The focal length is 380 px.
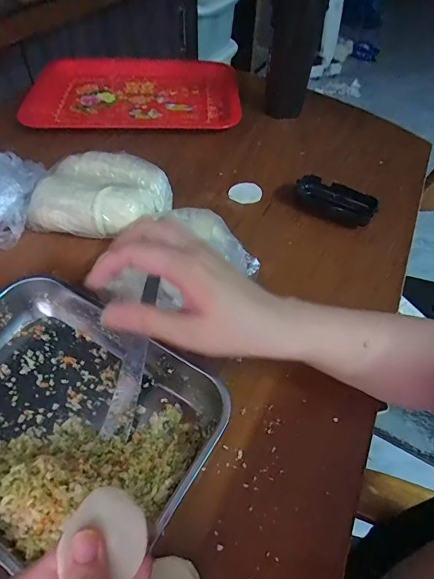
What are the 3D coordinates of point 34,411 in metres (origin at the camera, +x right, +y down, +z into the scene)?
(-0.163, 0.109, 0.342)

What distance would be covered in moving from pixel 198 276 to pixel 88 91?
0.666m

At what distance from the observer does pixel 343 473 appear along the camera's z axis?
12.74 inches

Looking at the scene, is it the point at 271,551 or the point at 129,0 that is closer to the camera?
the point at 271,551

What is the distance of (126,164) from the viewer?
1.617 ft

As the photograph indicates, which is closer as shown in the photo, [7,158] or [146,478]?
[146,478]

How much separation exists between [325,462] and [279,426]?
0.047 meters

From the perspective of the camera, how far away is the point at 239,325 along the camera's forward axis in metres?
0.272

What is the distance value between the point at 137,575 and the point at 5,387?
22.2 centimetres

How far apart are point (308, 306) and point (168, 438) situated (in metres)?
0.162

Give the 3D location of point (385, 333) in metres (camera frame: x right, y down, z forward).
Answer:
(0.145, 0.038, 0.329)

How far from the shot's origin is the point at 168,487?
0.918 ft

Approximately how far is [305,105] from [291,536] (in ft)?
2.424

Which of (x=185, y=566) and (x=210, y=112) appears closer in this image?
(x=185, y=566)

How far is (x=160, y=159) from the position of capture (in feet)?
1.990

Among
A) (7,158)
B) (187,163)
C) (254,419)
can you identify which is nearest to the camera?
(254,419)

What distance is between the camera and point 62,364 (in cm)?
37.1

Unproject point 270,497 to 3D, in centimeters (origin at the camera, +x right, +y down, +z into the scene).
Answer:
(4.3, 16.8, 30.9)

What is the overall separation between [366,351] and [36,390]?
296mm

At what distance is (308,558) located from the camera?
0.284 metres

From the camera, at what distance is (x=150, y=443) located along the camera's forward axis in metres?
0.315

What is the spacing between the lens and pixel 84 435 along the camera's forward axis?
327 mm

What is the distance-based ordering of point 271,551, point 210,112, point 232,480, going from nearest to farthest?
point 271,551 → point 232,480 → point 210,112
